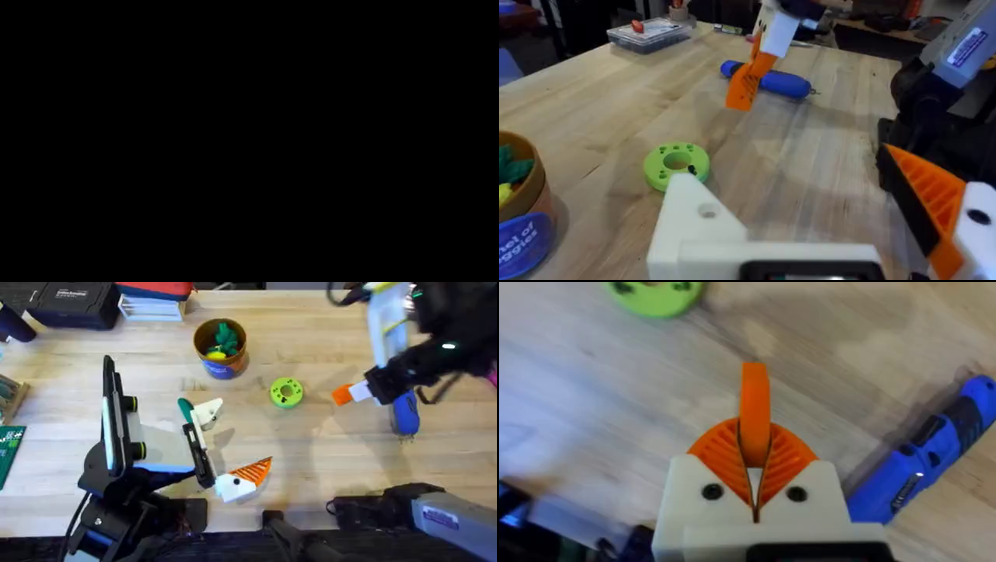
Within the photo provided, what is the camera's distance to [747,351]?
289 mm

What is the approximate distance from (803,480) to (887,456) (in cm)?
22.7

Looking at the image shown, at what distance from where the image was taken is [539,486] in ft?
1.12

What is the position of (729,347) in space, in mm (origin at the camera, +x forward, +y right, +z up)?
(287, -21, 71)

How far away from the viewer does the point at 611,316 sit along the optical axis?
27.5cm

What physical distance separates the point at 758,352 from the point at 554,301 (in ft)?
0.65

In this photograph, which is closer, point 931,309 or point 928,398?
point 931,309

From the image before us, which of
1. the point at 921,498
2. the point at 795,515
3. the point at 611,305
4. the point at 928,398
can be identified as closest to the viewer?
the point at 795,515

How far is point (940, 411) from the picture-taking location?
313mm

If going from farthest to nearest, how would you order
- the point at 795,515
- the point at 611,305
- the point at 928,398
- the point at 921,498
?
the point at 921,498 > the point at 928,398 > the point at 611,305 > the point at 795,515

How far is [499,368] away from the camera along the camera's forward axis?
29.1cm

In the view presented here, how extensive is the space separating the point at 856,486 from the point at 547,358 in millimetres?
367

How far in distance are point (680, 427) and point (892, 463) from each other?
23.1cm

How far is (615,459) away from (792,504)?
263mm

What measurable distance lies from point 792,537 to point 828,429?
0.741ft

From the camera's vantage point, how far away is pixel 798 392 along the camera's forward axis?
30.5cm

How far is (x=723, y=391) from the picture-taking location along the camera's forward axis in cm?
30.3

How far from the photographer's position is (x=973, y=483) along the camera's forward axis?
34.3 centimetres

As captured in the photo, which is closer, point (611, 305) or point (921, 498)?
point (611, 305)

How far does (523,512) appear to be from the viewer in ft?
1.14

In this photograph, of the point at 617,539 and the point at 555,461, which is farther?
the point at 617,539

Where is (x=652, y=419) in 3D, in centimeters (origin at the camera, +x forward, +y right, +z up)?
(31.3, -10.8, -0.2)

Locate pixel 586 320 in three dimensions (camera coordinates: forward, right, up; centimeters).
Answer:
(27.6, -16.0, 9.5)
